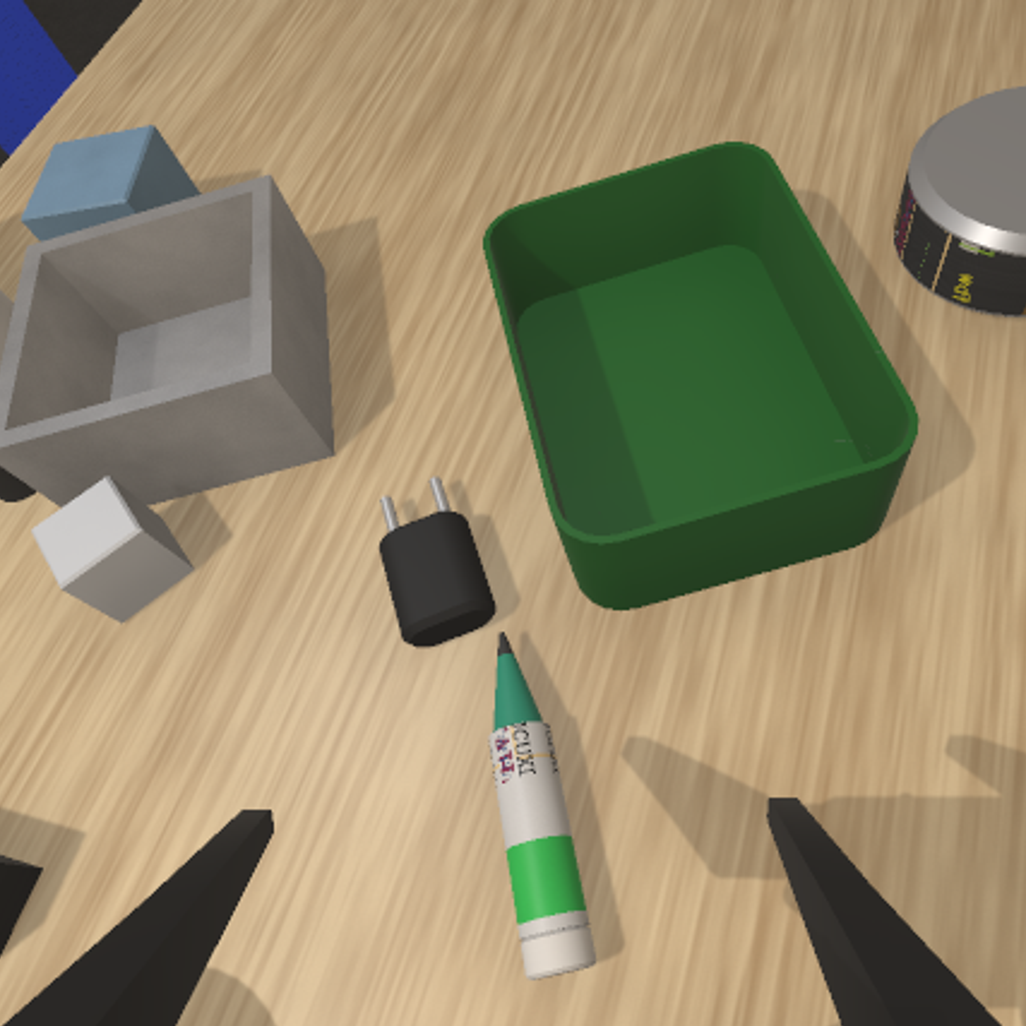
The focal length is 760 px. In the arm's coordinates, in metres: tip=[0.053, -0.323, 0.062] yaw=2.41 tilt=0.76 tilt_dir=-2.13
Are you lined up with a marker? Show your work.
Marker: at (537, 830)
Going straight down, the gripper lands at: (594, 868)
Offset right in the picture: about -0.013 m
Offset up in the picture: about 0.008 m
Picture right, in the arm's axes = (cos(yaw), sin(yaw)) = (cos(2.41), sin(2.41)) = (-0.744, 0.668)
Picture up, in the arm's axes = (-sin(yaw), cos(yaw)) = (-0.668, -0.744)
Move = offset right * picture right + offset up * picture up = -0.013 * (-0.744, 0.668) + 0.008 * (-0.668, -0.744) = (0.004, -0.015) m
Target = tip + move = (0.053, -0.323) + (0.004, -0.015) = (0.057, -0.338) m
Length of the move = sqrt(0.004^2 + (-0.015)^2) = 0.016 m
Lined up (within 0.02 m)? 0.016 < 0.02, so yes
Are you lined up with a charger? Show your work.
Charger: at (436, 575)
Going straight down, the gripper lands at: (594, 868)
Offset right in the picture: about -0.047 m
Offset up in the picture: about 0.090 m
Picture right, in the arm's axes = (cos(yaw), sin(yaw)) = (cos(2.41), sin(2.41)) = (-0.744, 0.668)
Picture up, in the arm's axes = (-sin(yaw), cos(yaw)) = (-0.668, -0.744)
Move = offset right * picture right + offset up * picture up = -0.047 * (-0.744, 0.668) + 0.090 * (-0.668, -0.744) = (-0.025, -0.098) m
Target = tip + move = (0.053, -0.323) + (-0.025, -0.098) = (0.028, -0.421) m
Length of the move = sqrt((-0.025)^2 + (-0.098)^2) = 0.101 m
Lined up (within 0.02 m)? 0.101 >= 0.02, so no
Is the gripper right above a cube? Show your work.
Cube: at (111, 551)
Going straight down, the gripper lands at: (594, 868)
Offset right in the picture: about -0.159 m
Offset up in the picture: about 0.103 m
Picture right, in the arm's axes = (cos(yaw), sin(yaw)) = (cos(2.41), sin(2.41)) = (-0.744, 0.668)
Picture up, in the arm's axes = (-sin(yaw), cos(yaw)) = (-0.668, -0.744)
Move = offset right * picture right + offset up * picture up = -0.159 * (-0.744, 0.668) + 0.103 * (-0.668, -0.744) = (0.049, -0.183) m
Target = tip + move = (0.053, -0.323) + (0.049, -0.183) = (0.102, -0.506) m
Length of the move = sqrt(0.049^2 + (-0.183)^2) = 0.189 m
Lined up (within 0.02 m)? 0.189 >= 0.02, so no
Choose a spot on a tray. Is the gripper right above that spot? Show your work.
Tray: at (695, 378)
Going straight down, the gripper lands at: (594, 868)
Offset right in the picture: about 0.044 m
Offset up in the picture: about 0.170 m
Picture right, in the arm's axes = (cos(yaw), sin(yaw)) = (cos(2.41), sin(2.41)) = (-0.744, 0.668)
Picture up, in the arm's axes = (-sin(yaw), cos(yaw)) = (-0.668, -0.744)
Move = offset right * picture right + offset up * picture up = 0.044 * (-0.744, 0.668) + 0.170 * (-0.668, -0.744) = (-0.146, -0.097) m
Target = tip + move = (0.053, -0.323) + (-0.146, -0.097) = (-0.093, -0.420) m
Length of the move = sqrt((-0.146)^2 + (-0.097)^2) = 0.175 m
Lined up (within 0.02 m)? 0.175 >= 0.02, so no
